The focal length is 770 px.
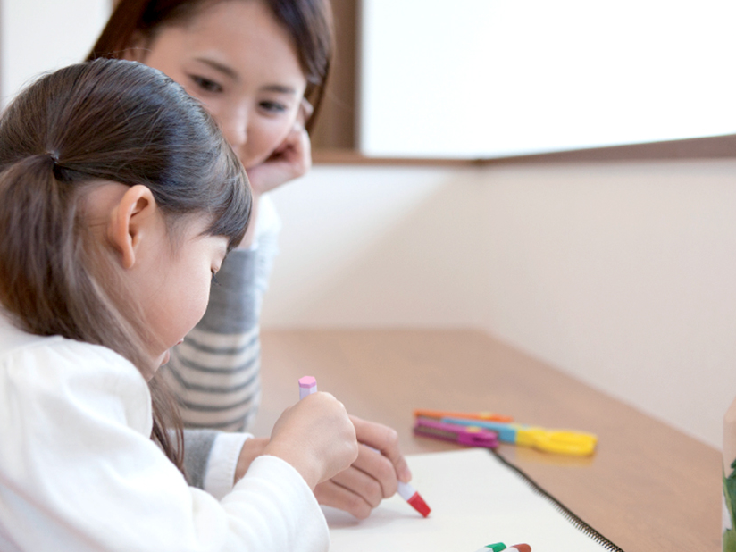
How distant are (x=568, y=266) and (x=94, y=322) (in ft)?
3.13

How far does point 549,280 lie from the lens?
4.38ft

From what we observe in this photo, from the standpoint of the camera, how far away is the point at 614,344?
1094 mm

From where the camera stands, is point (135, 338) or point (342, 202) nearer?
point (135, 338)

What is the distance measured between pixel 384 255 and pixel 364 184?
0.54 ft

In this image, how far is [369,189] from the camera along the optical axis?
5.60ft

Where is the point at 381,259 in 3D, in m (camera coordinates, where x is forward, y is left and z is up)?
(1.72, -0.03, 0.04)

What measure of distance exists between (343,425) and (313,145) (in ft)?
5.56

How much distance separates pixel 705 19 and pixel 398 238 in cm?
77

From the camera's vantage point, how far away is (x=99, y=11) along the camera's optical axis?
202 cm

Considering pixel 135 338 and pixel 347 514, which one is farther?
pixel 347 514

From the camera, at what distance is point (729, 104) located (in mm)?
1571

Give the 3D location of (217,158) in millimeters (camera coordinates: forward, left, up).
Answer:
(515, 101, 79)

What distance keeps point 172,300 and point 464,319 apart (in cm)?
129

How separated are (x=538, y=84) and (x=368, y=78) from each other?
448mm

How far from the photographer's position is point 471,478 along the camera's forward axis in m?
0.74

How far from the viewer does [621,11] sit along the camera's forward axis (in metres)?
1.82

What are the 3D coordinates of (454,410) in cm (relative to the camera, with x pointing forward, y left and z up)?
(100, -11, -17)

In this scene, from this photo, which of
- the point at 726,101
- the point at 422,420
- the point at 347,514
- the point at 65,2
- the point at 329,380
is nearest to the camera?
the point at 347,514

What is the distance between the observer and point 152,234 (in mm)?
467

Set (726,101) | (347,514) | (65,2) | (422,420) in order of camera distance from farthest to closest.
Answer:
(65,2)
(726,101)
(422,420)
(347,514)

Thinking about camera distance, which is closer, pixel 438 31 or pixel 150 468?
pixel 150 468

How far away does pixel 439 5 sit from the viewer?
6.72ft
